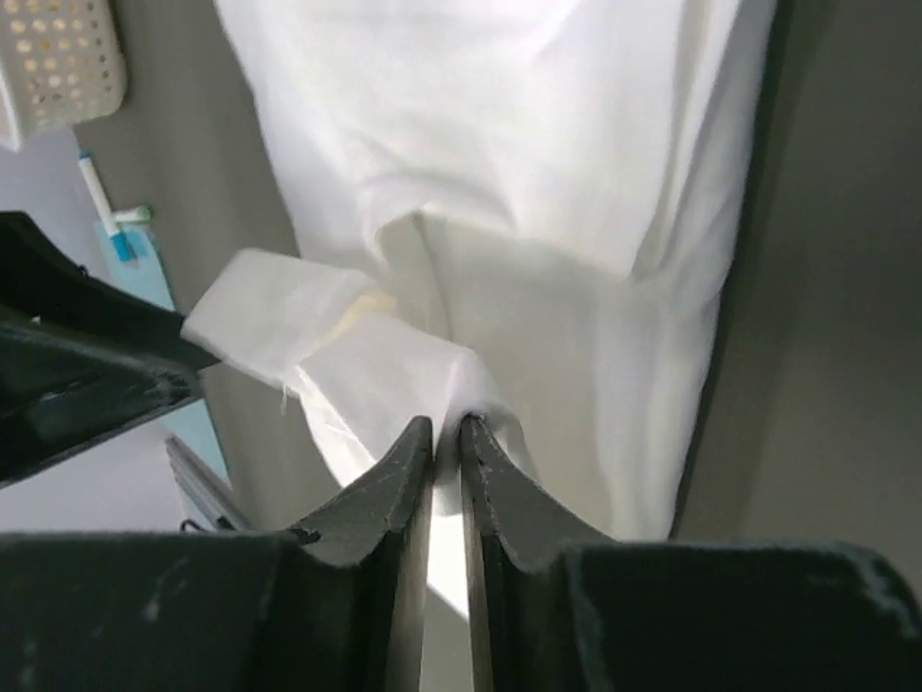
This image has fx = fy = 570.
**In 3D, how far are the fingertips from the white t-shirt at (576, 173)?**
8.3 cm

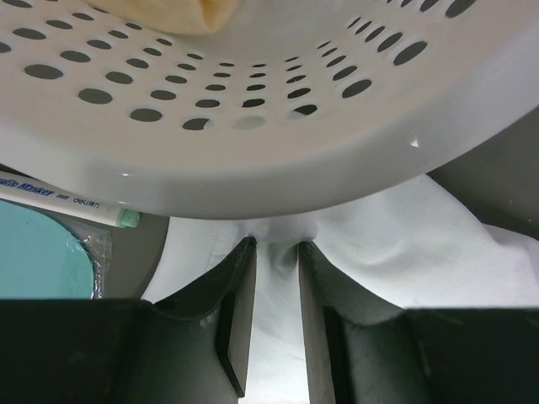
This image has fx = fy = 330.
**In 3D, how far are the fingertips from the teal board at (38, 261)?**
13.9 cm

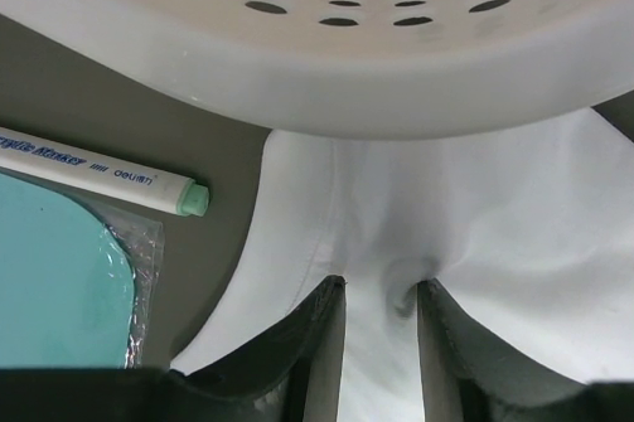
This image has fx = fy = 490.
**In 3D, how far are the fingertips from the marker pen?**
10.5 cm

